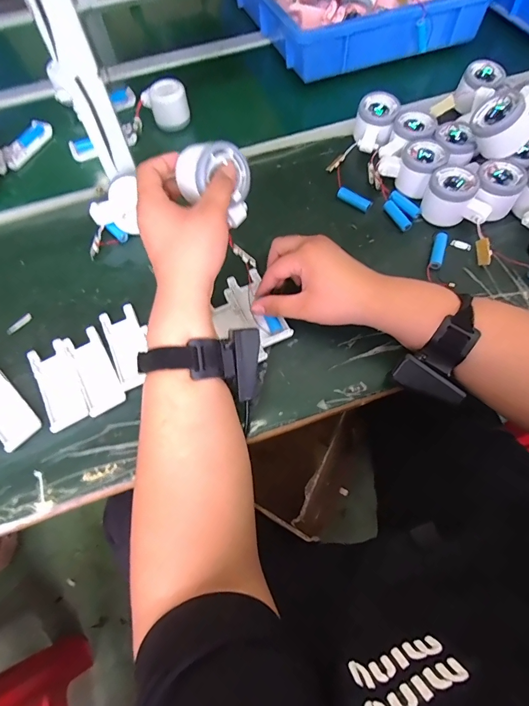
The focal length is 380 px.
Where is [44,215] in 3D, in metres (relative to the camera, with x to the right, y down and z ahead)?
(-0.314, -0.196, 0.549)

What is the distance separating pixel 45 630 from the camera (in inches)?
35.20

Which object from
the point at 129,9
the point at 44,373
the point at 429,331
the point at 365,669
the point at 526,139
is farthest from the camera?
the point at 129,9

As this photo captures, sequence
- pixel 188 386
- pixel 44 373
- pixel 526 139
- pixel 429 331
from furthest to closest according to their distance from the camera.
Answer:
pixel 526 139 → pixel 44 373 → pixel 429 331 → pixel 188 386

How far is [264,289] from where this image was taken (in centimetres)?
44.1

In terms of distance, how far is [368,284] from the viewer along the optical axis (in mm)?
397

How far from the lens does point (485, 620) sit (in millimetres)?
256

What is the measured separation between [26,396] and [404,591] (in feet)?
1.363

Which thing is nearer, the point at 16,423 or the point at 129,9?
the point at 16,423

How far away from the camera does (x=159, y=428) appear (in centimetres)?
31.6

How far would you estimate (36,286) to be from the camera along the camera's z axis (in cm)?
49.9

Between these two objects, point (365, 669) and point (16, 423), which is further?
point (16, 423)

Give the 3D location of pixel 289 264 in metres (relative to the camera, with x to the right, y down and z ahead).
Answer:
(0.027, -0.094, 0.407)

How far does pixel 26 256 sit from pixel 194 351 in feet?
1.159

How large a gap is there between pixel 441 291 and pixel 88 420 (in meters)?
0.384

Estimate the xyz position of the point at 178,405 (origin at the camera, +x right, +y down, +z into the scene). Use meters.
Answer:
(-0.070, 0.043, 0.313)

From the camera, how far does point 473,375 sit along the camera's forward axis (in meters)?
0.373

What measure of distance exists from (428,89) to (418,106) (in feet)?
0.566

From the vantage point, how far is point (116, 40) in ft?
3.024

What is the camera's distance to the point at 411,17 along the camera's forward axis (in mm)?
610

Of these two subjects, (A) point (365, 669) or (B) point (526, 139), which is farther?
(B) point (526, 139)

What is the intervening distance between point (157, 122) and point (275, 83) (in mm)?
299

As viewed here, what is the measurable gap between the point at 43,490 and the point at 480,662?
377 mm
